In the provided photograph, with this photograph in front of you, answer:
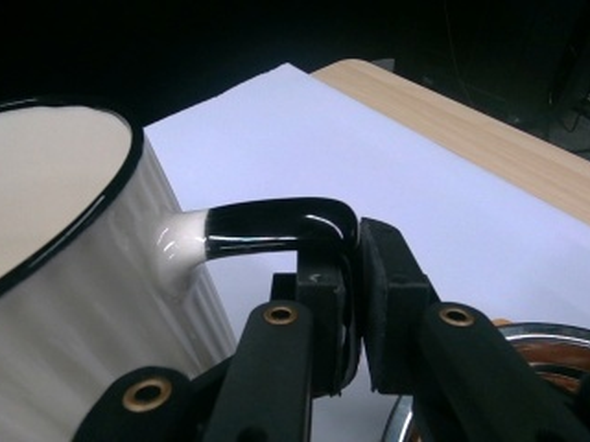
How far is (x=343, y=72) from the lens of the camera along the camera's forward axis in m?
0.461

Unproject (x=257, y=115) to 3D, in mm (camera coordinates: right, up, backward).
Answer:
(-34, 96, -365)

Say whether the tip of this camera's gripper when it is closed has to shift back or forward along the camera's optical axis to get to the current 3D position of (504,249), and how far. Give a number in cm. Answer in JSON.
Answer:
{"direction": "forward", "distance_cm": 13.4}

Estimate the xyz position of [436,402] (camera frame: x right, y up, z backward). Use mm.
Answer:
(23, -29, -64)

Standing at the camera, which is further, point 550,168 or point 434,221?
point 550,168

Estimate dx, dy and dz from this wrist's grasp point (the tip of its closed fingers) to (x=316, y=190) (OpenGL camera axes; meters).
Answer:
(0.004, 0.029, -0.180)

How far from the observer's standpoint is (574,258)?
0.778ft

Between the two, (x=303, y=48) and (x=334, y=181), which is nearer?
(x=334, y=181)

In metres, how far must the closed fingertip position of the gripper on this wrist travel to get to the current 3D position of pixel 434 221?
0.173

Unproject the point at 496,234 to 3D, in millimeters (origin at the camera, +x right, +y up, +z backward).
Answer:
(130, -9, -254)

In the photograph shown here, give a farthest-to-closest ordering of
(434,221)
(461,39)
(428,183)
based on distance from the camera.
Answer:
1. (461,39)
2. (428,183)
3. (434,221)

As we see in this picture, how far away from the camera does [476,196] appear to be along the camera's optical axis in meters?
0.279

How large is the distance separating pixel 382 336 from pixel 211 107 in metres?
0.344

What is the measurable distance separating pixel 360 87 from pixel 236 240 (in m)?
0.390

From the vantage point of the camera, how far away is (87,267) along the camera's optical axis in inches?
2.62

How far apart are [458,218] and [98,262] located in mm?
244

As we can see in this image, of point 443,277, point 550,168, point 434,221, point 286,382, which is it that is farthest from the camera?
point 550,168

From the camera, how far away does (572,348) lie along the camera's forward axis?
0.150 meters

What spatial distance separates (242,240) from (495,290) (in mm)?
193

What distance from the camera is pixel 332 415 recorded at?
185mm

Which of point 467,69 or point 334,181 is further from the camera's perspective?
point 467,69

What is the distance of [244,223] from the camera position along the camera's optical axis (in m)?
0.085

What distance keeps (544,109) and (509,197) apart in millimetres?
1336

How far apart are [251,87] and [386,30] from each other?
4.098 feet

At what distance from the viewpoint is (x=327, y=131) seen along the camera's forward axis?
0.342 m

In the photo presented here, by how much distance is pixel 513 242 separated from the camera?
0.249 metres

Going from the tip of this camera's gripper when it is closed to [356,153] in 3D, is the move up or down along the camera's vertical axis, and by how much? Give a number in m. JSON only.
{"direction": "up", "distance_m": 0.060}
